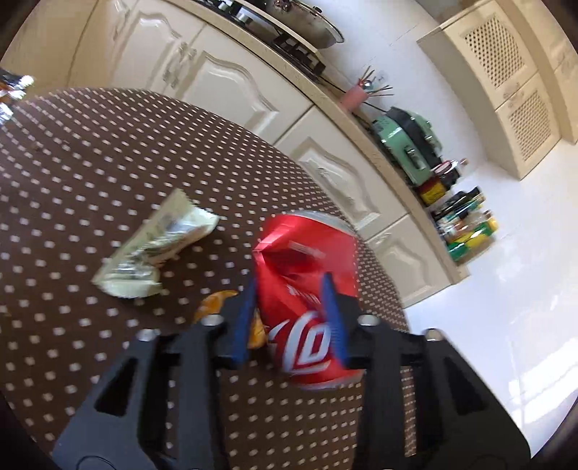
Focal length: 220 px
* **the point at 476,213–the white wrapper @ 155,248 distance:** 99.2cm
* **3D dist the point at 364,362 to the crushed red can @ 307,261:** 5.6cm
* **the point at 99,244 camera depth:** 8.4cm
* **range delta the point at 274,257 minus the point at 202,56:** -36.3cm
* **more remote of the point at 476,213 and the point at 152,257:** the point at 476,213
